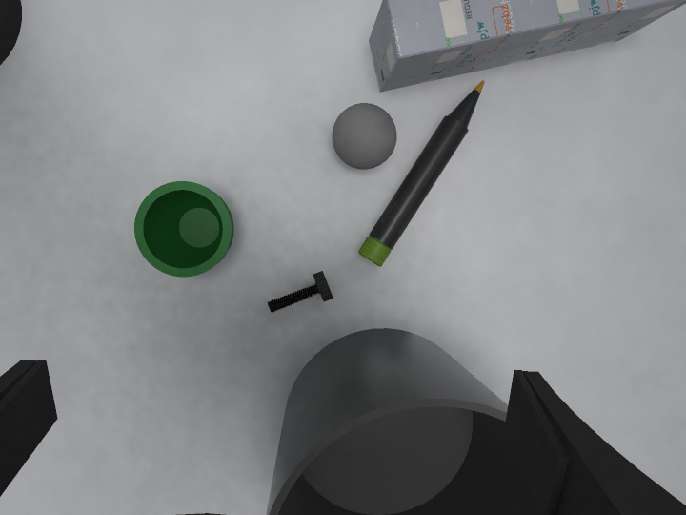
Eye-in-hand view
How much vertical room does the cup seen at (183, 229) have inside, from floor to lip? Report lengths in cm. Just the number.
5
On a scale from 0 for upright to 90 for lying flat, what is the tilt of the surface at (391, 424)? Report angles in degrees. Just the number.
90
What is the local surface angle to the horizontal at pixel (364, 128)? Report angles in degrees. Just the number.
8
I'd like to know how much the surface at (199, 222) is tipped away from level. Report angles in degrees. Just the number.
0
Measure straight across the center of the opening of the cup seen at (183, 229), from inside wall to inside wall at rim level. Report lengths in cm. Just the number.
4
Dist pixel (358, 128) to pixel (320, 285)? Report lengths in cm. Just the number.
10
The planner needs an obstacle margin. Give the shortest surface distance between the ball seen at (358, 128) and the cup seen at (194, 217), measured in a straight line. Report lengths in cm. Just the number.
7
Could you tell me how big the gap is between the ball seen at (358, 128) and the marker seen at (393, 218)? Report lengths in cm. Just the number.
2
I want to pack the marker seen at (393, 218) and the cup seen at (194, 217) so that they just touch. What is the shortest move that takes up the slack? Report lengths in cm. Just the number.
8
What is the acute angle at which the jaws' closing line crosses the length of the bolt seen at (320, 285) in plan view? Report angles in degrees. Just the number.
23
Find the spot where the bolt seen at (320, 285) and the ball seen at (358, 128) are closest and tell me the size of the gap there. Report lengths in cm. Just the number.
7
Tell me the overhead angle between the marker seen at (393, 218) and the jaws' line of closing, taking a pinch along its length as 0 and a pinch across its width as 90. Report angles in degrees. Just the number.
59
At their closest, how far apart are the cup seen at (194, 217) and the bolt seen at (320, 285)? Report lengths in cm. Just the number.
4
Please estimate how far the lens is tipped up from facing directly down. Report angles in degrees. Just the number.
6
